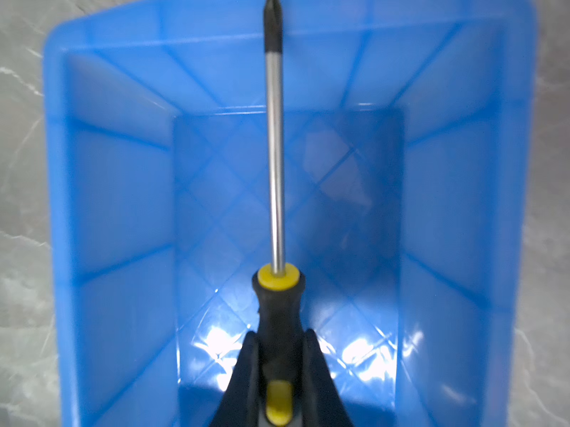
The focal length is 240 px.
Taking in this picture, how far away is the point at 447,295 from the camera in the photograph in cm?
8.5

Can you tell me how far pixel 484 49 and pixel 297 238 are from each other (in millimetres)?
92

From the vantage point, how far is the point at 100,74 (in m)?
0.08

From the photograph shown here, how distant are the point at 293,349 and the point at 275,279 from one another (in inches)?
0.81

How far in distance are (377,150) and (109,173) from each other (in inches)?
4.48

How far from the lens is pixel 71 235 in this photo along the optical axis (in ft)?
0.23

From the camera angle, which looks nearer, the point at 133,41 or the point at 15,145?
the point at 133,41

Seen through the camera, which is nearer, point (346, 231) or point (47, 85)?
point (47, 85)

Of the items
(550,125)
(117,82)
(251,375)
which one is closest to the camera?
(251,375)

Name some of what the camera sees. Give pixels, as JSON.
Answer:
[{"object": "screwdriver", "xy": [275, 166]}]

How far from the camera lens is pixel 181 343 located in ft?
0.44

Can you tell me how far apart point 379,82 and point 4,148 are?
21.1 cm

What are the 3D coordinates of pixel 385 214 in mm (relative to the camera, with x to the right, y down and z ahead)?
(49, 0, 119)

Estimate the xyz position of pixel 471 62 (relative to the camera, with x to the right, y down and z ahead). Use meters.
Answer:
(0.053, -0.040, 0.070)

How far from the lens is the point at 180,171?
124mm

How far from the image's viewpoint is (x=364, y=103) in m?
0.11

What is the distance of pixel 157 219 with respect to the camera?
11.3 centimetres

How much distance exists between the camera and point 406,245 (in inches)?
4.59
